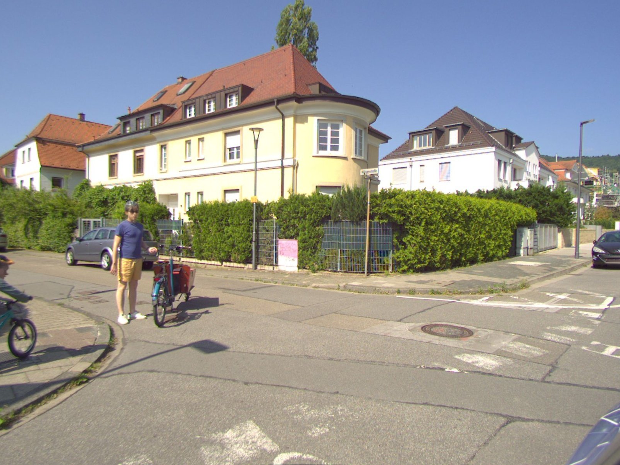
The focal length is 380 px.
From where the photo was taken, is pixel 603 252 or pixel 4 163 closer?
pixel 603 252

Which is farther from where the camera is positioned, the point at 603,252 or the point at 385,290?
the point at 603,252

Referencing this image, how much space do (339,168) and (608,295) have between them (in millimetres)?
11910

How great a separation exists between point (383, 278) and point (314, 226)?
109 inches

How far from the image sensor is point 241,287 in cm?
954

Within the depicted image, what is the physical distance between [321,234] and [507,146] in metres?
32.7

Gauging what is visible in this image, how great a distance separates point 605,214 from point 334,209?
62315 millimetres

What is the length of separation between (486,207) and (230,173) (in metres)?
12.9

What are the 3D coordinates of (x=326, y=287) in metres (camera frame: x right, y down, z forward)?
(0.43, 1.34, 9.76)

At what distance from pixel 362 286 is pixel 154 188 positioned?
20035 millimetres

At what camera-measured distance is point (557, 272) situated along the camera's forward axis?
1264 cm

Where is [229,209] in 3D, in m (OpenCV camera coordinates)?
(-2.84, -0.77, 13.59)

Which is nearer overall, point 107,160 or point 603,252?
point 603,252

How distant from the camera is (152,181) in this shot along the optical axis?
2533 cm

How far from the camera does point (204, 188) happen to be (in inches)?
877

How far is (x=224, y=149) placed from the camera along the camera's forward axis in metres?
21.3

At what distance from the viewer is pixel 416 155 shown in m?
38.6

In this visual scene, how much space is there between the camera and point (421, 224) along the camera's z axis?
11.4 metres

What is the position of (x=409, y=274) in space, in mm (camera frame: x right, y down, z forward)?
(2796, 1147, 10842)

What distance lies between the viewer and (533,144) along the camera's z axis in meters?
41.4

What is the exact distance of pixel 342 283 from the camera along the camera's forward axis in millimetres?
9584

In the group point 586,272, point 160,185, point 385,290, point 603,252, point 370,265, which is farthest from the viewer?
point 160,185

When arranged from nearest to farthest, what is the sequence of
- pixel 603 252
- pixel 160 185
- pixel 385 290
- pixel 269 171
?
pixel 385 290 < pixel 603 252 < pixel 269 171 < pixel 160 185
